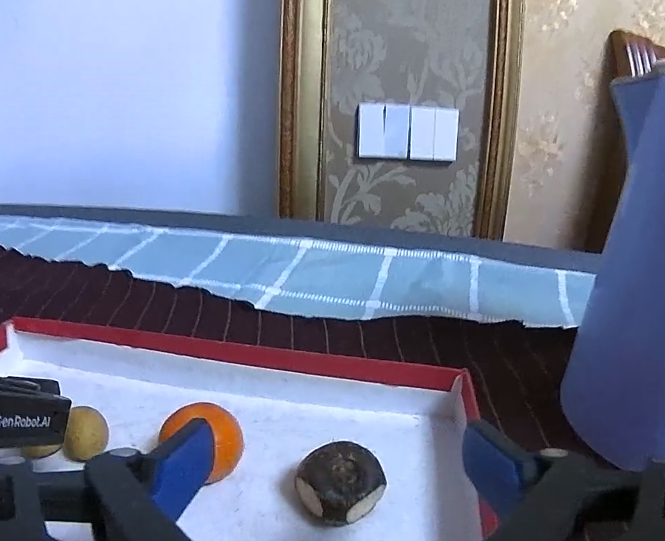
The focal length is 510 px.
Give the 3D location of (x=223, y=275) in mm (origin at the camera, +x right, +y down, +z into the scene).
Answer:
(-106, 4, 493)

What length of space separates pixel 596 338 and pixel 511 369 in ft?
0.259

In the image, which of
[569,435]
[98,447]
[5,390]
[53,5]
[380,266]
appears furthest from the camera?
[53,5]

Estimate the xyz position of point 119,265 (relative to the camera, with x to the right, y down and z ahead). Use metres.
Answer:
(-0.220, -0.007, 0.500)

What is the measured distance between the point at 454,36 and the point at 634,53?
380 millimetres

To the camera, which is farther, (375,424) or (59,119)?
(59,119)

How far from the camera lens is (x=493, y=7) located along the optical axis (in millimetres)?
776

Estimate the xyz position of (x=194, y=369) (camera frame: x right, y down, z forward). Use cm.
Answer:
(-8.6, 6.1, 30.7)

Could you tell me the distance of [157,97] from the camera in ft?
2.873

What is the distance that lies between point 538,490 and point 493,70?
0.869m

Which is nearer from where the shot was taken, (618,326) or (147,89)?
(618,326)

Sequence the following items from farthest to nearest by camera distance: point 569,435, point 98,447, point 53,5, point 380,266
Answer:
point 53,5 > point 380,266 > point 569,435 > point 98,447

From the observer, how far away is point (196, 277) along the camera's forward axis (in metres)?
0.488

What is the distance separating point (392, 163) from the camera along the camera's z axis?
865 mm

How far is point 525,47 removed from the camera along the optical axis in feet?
2.795

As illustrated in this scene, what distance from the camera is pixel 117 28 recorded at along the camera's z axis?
0.818m

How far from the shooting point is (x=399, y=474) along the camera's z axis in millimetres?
250

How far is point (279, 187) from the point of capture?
2.777 ft

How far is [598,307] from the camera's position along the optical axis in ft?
0.928

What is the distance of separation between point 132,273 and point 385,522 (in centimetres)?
34.2

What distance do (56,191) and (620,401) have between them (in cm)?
100.6

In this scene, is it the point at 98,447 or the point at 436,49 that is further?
the point at 436,49

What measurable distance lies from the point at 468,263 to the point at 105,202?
2.408ft
